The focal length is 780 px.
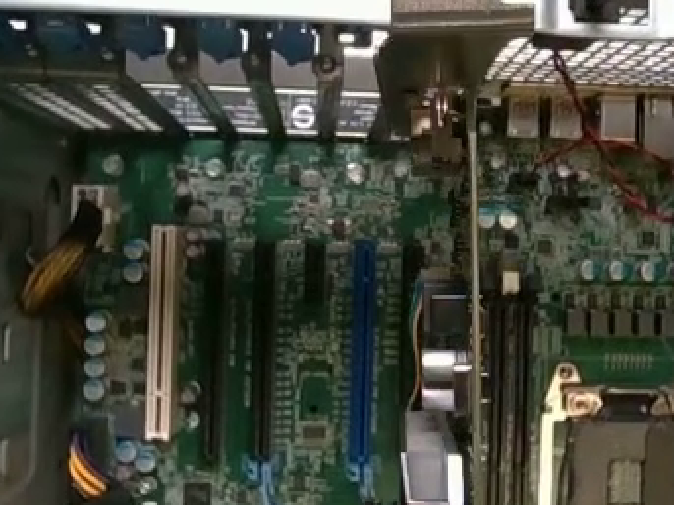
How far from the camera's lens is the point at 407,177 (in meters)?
0.329

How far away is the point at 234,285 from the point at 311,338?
39mm

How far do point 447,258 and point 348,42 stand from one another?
0.445 ft

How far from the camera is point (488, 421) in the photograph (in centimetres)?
32.6

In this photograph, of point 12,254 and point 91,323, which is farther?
point 91,323

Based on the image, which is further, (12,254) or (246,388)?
(246,388)

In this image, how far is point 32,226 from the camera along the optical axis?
0.289 meters

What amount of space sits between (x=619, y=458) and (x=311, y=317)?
0.479ft

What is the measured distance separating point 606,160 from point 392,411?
0.466 ft

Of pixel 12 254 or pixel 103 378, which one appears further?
pixel 103 378

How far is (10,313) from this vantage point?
0.271m

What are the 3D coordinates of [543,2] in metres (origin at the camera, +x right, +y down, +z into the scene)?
(0.049, -0.059, 0.178)

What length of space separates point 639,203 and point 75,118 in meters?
0.234

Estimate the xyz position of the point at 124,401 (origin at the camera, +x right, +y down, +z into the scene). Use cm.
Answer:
(-8.7, 6.1, 32.3)

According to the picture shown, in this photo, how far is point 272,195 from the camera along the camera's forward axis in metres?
0.327

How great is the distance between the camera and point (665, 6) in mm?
180

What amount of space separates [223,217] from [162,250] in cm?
2.9

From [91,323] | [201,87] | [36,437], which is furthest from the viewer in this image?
[91,323]

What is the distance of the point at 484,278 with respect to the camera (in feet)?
1.028

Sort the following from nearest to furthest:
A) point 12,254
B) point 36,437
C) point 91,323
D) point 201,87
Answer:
point 201,87
point 12,254
point 36,437
point 91,323

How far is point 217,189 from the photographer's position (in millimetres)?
327

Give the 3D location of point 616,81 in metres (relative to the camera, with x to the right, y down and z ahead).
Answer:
(0.106, -0.065, 0.287)

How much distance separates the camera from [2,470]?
268 mm
